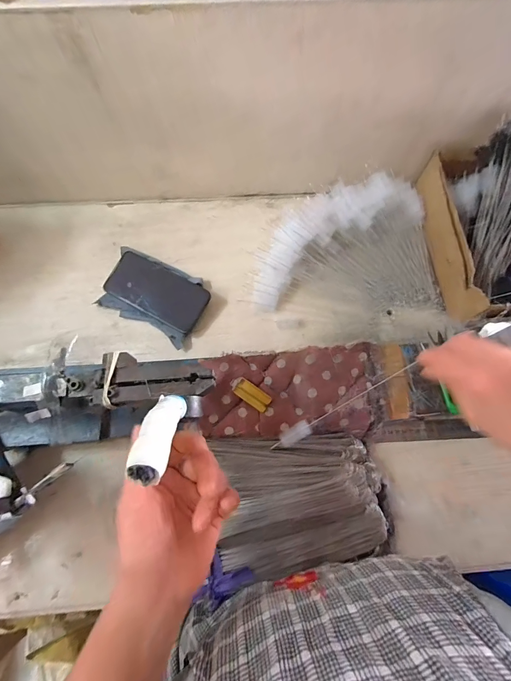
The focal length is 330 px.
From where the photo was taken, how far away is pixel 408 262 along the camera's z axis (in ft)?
1.724

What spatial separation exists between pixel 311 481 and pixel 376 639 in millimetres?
196

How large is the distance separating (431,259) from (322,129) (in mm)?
276

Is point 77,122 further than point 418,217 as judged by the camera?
No

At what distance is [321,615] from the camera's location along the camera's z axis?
24.8 cm

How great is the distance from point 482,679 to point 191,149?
0.640 metres

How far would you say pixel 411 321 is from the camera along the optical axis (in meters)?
0.525

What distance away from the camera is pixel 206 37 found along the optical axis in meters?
0.384

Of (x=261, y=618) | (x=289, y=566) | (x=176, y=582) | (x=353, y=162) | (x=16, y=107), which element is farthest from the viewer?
(x=353, y=162)

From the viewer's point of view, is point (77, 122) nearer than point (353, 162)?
Yes

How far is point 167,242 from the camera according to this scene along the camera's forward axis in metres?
0.599

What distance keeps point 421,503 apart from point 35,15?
738 millimetres

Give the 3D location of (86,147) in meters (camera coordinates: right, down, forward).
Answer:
(-0.258, -0.295, 0.508)

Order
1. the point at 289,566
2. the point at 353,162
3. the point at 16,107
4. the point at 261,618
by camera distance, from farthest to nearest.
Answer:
the point at 353,162
the point at 16,107
the point at 289,566
the point at 261,618

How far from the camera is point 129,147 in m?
0.492

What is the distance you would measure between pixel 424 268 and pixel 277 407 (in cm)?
33.7

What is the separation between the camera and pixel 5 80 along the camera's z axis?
1.380ft

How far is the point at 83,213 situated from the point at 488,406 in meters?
0.647

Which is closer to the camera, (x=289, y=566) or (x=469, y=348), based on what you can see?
(x=469, y=348)

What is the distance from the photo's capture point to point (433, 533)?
1.378 feet

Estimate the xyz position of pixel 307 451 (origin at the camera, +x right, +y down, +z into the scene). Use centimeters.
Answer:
(6.8, 14.4, 42.0)

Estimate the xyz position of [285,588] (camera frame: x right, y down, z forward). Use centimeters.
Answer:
(2.8, 22.2, 29.0)

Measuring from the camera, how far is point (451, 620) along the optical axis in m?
0.221
